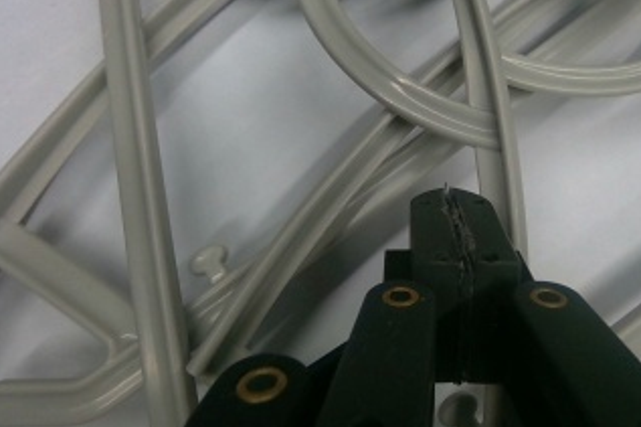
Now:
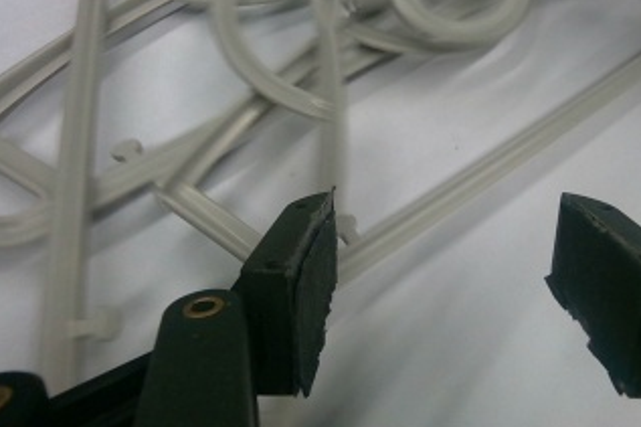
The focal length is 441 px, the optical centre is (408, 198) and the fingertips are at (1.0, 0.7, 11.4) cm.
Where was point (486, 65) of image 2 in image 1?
out of view
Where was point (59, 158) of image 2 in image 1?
[129, 260]
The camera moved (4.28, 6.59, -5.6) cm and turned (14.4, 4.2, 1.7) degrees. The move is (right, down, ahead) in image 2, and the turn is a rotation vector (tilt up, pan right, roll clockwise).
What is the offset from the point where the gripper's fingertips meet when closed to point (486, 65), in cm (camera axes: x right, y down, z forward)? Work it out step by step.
Same point in image 1: out of view, so can't triangulate
Depth by eye ≈ 23.0 cm
Right of the camera = (x - centre x) × depth / focal length = (486 - 408) × 23.0 / 441 = 4.1 cm
Down from the camera = (y - centre y) × depth / focal length = (65 - 198) × 23.0 / 441 = -6.9 cm
From the fingertips = (right, down, depth) - fingertips = (4.1, -6.9, 23.0) - (1.0, 0.7, 11.4) = (3.1, -7.6, 11.6) cm
Between the fingers? no
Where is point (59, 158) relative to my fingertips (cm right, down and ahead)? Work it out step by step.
Same point in image 1: (129, 260)
Lens distortion: small
With the camera's turn undone = (129, 260) rotated by (-14.4, -4.2, -1.7) degrees = (61, 397)
Parallax in y = 397 - 158 = 239 px
Pixels from centre = 397 - 198 = 199 px
Depth = (focal length × move down - pixels from centre × move ahead) / parallax = (441 × 6.59 - 199 × (-5.6)) / 239 = (2906.19 - (-1114.4)) / 239 = 4020.59 / 239 = 16.8 cm
Right of the camera ≈ -13.5 cm
Down from the camera ≈ -1.5 cm
From the fingertips = (right, down, depth) - fingertips = (-13.5, -1.5, 16.8) - (1.0, 0.7, 11.4) = (-14.5, -2.2, 5.4) cm
Between the fingers? no
